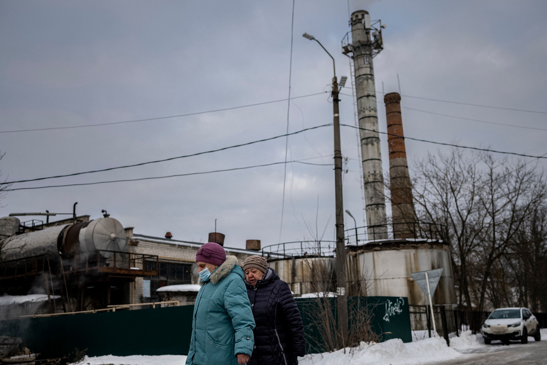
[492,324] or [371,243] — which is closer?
[492,324]

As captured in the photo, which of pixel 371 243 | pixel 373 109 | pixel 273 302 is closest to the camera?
pixel 273 302

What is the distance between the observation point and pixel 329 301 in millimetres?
12838

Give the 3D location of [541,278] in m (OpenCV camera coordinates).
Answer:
(21.30, 7.58, 35.17)

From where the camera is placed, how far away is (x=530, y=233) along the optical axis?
116ft

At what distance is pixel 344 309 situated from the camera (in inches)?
448

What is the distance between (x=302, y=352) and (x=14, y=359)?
14.6m

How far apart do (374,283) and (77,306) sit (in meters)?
14.6

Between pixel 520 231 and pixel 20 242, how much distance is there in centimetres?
2948

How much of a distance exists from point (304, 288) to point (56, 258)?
41.1 ft

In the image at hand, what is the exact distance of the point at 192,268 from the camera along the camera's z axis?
95.0 feet

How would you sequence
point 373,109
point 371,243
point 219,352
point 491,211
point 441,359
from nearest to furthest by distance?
point 219,352 < point 441,359 < point 371,243 < point 491,211 < point 373,109

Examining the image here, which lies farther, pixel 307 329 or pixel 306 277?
pixel 306 277

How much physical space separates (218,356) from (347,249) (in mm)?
19341

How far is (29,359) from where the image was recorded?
15009 millimetres

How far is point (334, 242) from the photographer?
50.5 ft

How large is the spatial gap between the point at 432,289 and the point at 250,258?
10.7 m

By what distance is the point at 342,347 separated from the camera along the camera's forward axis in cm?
1201

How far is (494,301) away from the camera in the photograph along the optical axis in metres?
33.8

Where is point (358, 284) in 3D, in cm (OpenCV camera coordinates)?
(346, 413, 1805)

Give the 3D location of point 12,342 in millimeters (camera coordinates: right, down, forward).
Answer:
(-10358, 6351, 17752)

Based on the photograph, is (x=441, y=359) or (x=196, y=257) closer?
(x=196, y=257)

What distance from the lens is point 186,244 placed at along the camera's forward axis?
29540 millimetres
